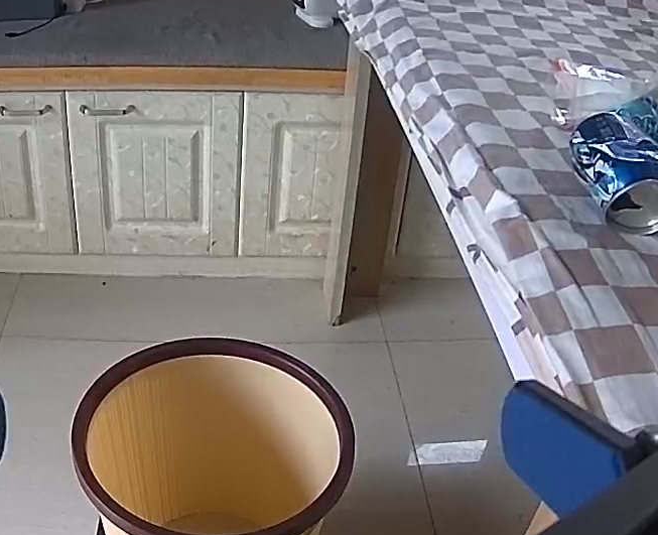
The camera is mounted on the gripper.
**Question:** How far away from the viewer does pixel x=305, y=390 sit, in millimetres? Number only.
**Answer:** 705

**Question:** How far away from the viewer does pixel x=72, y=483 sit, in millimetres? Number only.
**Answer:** 1147

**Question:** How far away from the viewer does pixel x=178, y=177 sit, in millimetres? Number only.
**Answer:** 1488

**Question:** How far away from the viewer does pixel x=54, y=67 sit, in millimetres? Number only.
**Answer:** 1285

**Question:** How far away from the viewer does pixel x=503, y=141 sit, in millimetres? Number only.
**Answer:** 611

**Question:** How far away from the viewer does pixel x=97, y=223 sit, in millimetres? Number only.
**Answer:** 1526

